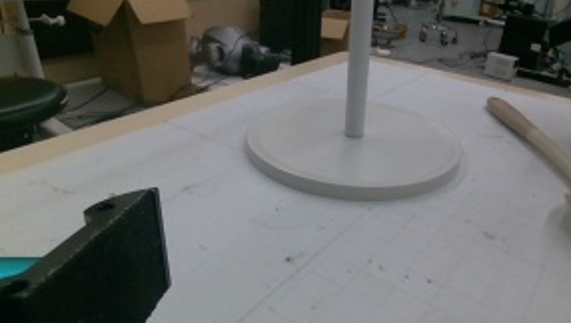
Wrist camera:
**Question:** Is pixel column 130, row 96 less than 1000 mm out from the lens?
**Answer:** No

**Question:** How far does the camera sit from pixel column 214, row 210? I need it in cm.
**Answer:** Approximately 32.5 cm

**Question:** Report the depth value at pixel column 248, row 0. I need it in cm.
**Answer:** Approximately 324.0 cm

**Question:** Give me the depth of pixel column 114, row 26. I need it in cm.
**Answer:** Approximately 222.3 cm

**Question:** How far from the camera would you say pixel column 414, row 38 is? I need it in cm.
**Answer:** Approximately 366.2 cm

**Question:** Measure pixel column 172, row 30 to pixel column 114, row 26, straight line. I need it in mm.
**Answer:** Approximately 270 mm

